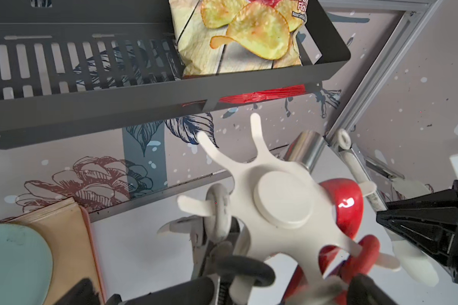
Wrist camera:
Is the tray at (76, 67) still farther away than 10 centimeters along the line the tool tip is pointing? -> Yes.
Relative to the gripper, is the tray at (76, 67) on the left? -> Yes.
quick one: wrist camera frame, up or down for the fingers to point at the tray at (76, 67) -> Up.
